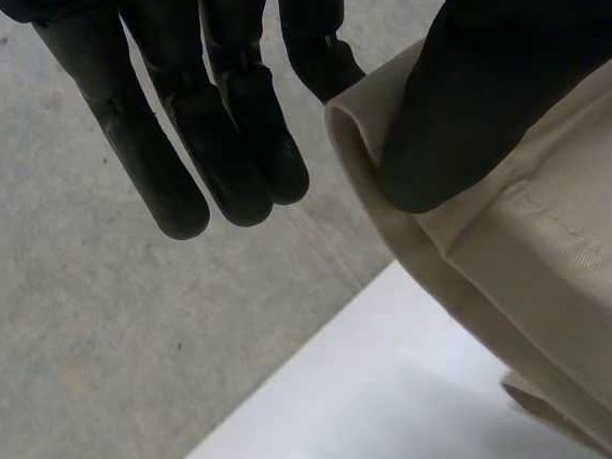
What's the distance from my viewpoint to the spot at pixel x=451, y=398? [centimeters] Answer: 28.7
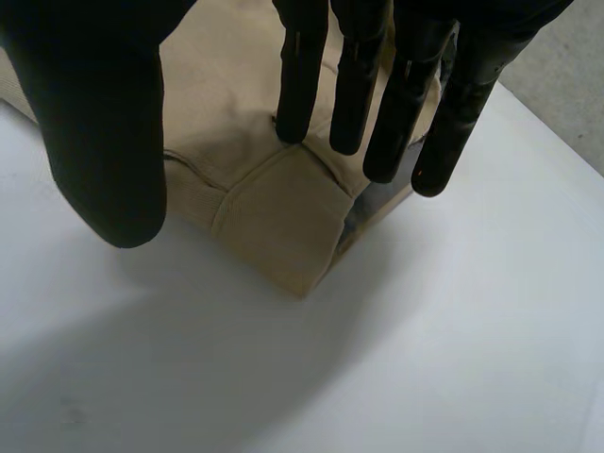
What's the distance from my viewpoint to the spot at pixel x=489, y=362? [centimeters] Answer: 29.0
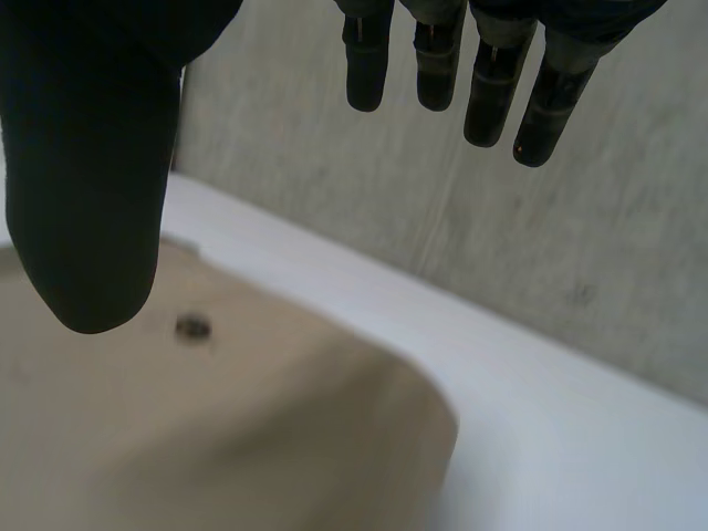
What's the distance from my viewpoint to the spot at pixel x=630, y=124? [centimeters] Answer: 48.8
